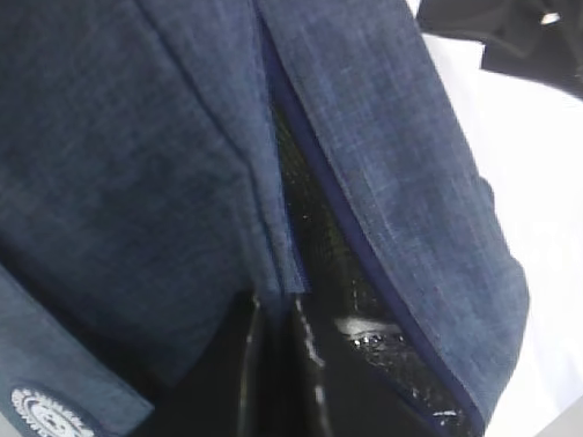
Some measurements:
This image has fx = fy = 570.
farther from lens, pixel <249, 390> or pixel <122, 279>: pixel <122, 279>
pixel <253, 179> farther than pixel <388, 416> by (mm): 26
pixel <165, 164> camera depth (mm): 107
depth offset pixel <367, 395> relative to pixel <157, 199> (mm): -31
